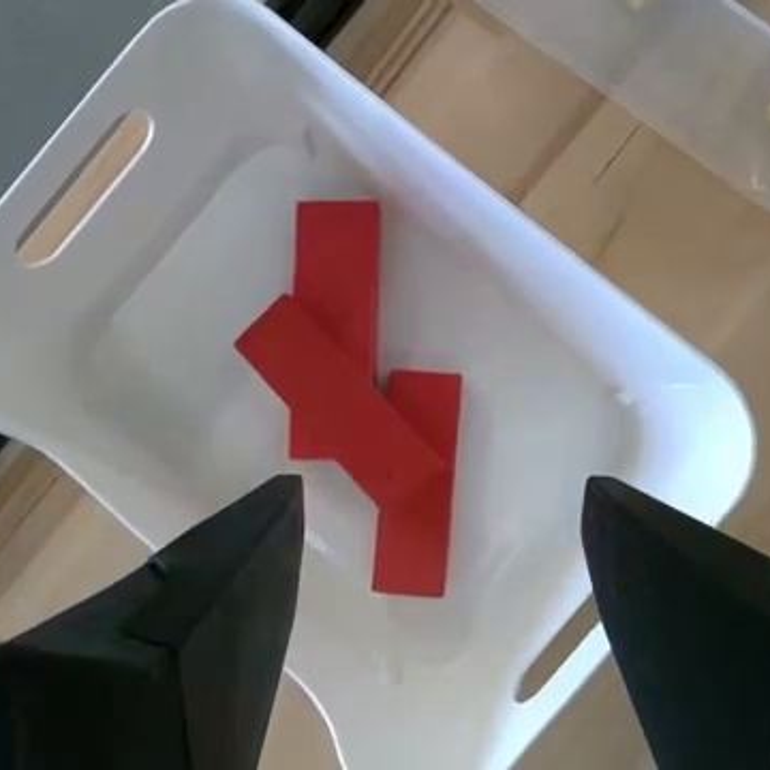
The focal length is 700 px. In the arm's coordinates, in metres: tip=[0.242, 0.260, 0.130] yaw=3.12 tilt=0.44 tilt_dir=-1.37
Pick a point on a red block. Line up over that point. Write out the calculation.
Red block: pixel (413, 520)
Where the gripper would land: (462, 475)
Offset right in the picture: about -0.017 m
Offset up in the picture: about -0.014 m
Picture right, in the arm's axes = (cos(yaw), sin(yaw)) = (cos(3.12), sin(3.12)) = (-1.000, 0.022)
Picture up, in the arm's axes = (-sin(yaw), cos(yaw)) = (-0.022, -1.000)
Move = offset right * picture right + offset up * picture up = -0.017 * (-1.000, 0.022) + (-0.014) * (-0.022, -1.000) = (0.017, 0.014) m
Target = tip + move = (0.242, 0.260) + (0.017, 0.014) = (0.259, 0.274) m
Distance to move = sqrt(0.017^2 + 0.014^2) = 0.022 m
Lined up before the move (within 0.02 m)? 0.022 >= 0.02, so no
